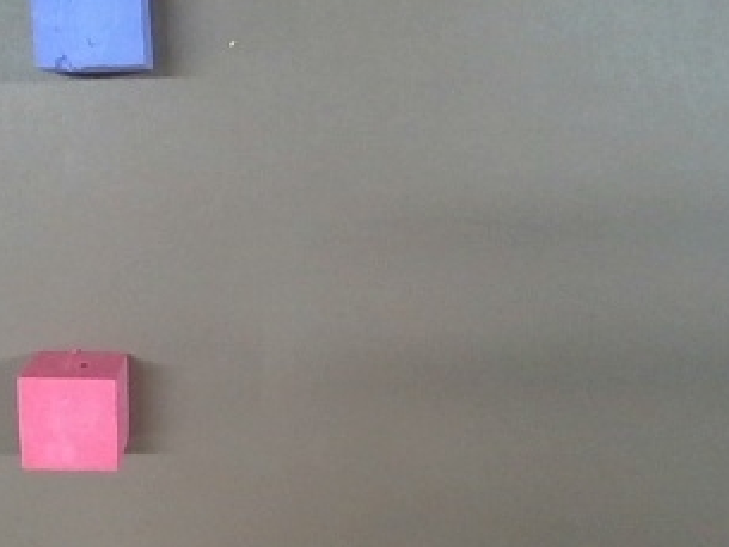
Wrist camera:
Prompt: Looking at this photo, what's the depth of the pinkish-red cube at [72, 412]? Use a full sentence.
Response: From the lens, the pinkish-red cube at [72, 412] is about 53.2 cm away.

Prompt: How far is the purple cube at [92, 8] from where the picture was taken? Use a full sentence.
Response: The range from the camera to the purple cube at [92, 8] is 49.5 cm.

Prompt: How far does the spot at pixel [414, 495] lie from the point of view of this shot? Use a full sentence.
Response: The spot at pixel [414, 495] is at a depth of 63.1 cm.

